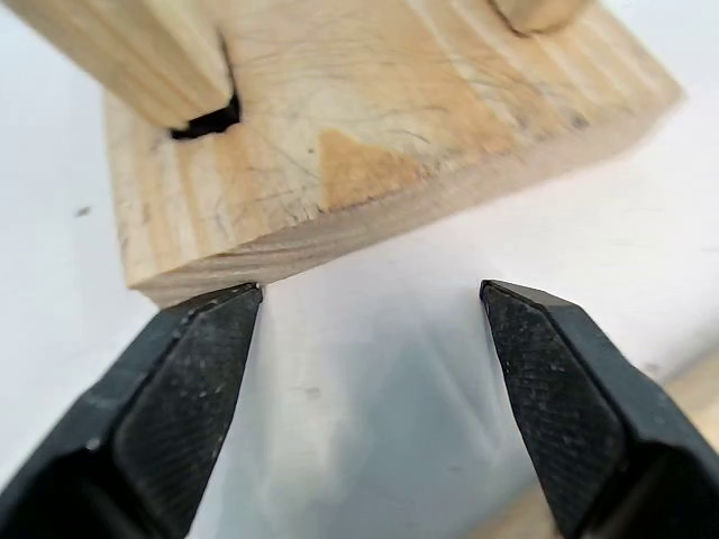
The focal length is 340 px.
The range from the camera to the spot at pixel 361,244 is four inches.
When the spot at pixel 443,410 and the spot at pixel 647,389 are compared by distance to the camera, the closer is the spot at pixel 647,389.
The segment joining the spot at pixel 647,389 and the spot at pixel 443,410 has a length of two inches.
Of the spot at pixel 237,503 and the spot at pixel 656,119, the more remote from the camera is the spot at pixel 656,119.
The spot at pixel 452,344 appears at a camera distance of four inches.
